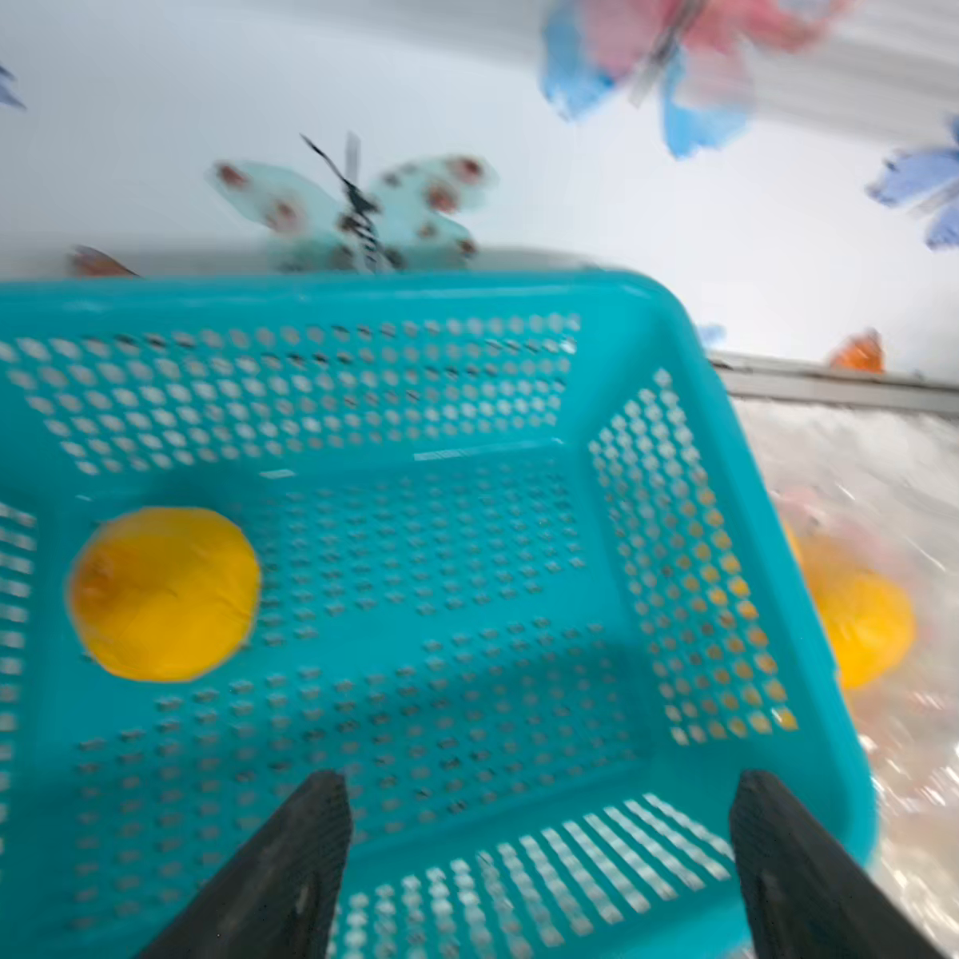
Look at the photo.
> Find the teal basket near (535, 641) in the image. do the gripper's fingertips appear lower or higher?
Lower.
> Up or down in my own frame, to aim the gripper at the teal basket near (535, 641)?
Down.
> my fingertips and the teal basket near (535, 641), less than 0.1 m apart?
No.
